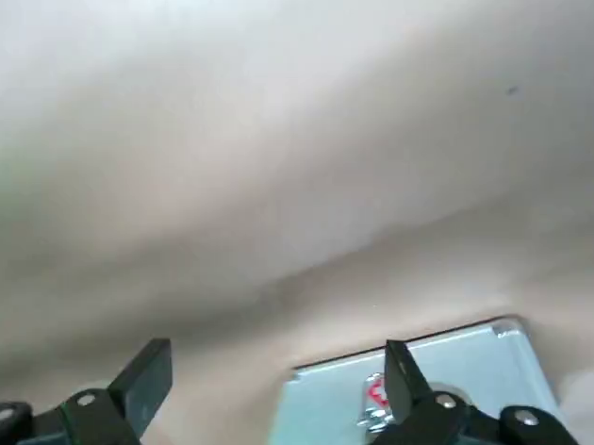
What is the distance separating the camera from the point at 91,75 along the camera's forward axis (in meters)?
0.292

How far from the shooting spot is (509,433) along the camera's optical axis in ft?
0.283

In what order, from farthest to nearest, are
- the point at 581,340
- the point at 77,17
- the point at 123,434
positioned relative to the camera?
the point at 581,340 → the point at 77,17 → the point at 123,434

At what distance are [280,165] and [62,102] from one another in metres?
0.193

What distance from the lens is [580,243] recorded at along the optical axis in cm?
27.9

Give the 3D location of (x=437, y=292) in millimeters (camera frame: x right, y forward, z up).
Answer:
(126, 327, -63)

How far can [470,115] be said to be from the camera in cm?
25.1

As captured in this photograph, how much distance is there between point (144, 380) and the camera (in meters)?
0.116

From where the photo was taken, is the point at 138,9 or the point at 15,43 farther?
the point at 15,43

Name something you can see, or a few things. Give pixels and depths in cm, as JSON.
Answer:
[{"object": "box", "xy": [458, 368], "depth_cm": 30.1}]

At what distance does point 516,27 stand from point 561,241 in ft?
0.536

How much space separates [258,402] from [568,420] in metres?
0.342

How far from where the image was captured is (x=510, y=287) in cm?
30.9

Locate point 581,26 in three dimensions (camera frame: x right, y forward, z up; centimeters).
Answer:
(16.8, 21.5, 11.6)

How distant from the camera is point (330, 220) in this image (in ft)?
1.026

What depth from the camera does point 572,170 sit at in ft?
0.835

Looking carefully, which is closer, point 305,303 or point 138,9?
point 138,9

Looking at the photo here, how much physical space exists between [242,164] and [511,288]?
9.93 inches
